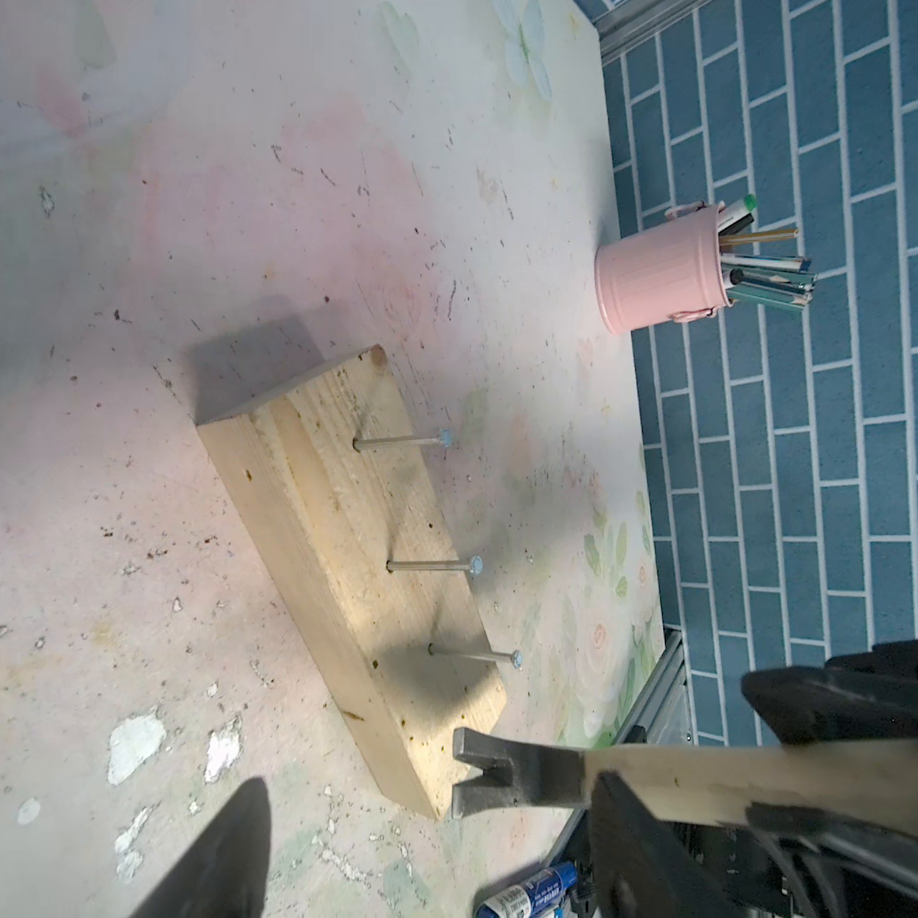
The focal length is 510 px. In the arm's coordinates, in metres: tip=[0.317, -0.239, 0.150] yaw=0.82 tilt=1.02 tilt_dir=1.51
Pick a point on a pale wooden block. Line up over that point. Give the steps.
Pale wooden block: pixel (349, 571)
Where the gripper would land: (122, 676)
Offset right in the image ≈ 0.067 m
Offset up in the image ≈ 0.032 m
Image right, in the arm's axes = (cos(yaw), sin(yaw)) = (cos(0.82), sin(0.82)) = (0.682, 0.731)
Image up, in the arm's axes = (-sin(yaw), cos(yaw)) = (-0.731, 0.682)
Move = offset right × image right + offset up × image up = 0.067 × (0.682, 0.731) + 0.032 × (-0.731, 0.682) = (0.022, 0.071) m
New position = tip + move = (0.317, -0.239) + (0.022, 0.071) = (0.339, -0.168) m
Distance to move = √(0.022² + 0.071²) = 0.074 m
Already lined up (within 0.02 m)? 0.074 ≥ 0.02, so no
